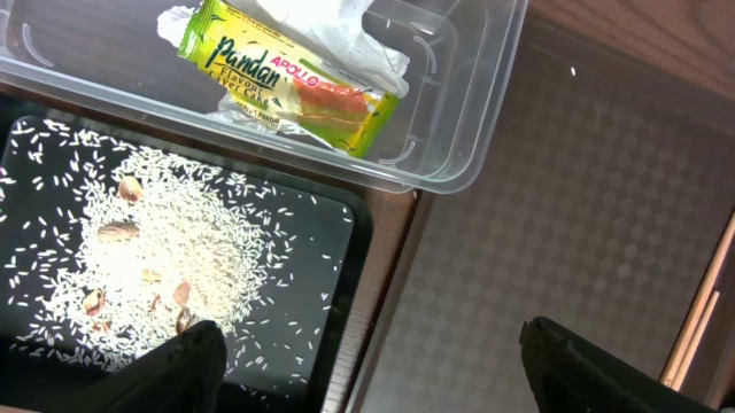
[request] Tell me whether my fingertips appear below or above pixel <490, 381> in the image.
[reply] above
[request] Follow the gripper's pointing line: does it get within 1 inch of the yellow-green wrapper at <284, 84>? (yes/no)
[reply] no
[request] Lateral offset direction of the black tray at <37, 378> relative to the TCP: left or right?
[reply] left
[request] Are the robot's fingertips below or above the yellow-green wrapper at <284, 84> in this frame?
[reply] below
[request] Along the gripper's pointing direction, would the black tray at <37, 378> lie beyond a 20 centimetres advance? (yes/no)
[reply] no
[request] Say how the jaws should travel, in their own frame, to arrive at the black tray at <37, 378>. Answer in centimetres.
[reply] left 24.0 centimetres, then down 15.6 centimetres, then forward 11.4 centimetres
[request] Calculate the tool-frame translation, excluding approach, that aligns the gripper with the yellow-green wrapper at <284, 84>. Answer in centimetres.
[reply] left 5.7 centimetres, then up 3.7 centimetres
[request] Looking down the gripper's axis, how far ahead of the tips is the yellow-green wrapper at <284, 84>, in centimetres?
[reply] 18.6 centimetres
